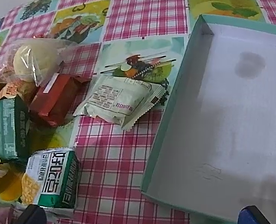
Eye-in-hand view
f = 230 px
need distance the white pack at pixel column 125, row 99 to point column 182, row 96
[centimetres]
It's about 5.8 cm.
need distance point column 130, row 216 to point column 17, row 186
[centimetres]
It's about 13.5 cm.
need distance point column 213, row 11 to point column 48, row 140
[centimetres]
It's about 28.6 cm.
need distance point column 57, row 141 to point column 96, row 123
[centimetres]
It's about 4.9 cm.
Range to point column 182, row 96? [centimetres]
Somewhere near 23.5 cm.
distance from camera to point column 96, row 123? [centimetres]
About 24.6 cm from the camera.
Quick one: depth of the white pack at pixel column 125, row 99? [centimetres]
Maybe 22.9 cm.
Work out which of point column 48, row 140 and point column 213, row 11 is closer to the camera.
It looks like point column 48, row 140 is nearer.
